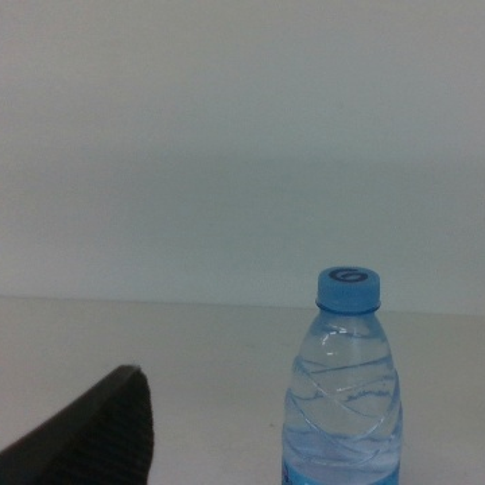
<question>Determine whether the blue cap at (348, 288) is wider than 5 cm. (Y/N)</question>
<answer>N</answer>
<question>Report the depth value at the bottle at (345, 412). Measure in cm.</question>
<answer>29.8</answer>
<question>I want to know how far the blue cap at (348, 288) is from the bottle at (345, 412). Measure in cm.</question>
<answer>6.1</answer>
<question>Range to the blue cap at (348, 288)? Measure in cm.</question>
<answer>29.9</answer>
